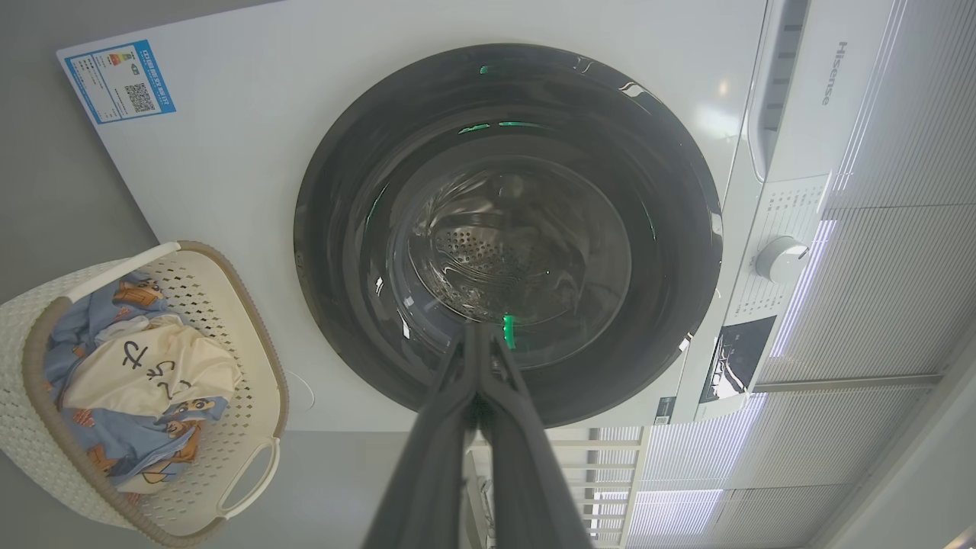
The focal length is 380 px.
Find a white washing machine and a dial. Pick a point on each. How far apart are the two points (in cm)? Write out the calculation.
White washing machine: pixel (251, 114), depth: about 37.4 cm
Dial: pixel (778, 258), depth: about 42.6 cm
Difference in the image plane: about 59.6 cm
Depth difference = 42.6 - 37.4 = 5.2 cm
Straight-line distance = sqrt(difference in the image plane^2 + depth difference^2) = sqrt(59.6^2 + 5.2^2) = 59.8 cm
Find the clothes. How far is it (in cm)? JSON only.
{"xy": [146, 382], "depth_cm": 39.1}
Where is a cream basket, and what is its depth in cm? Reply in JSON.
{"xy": [244, 427], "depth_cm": 50.7}
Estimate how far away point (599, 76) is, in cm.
32.3
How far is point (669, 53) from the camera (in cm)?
33.2
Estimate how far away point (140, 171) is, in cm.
41.4
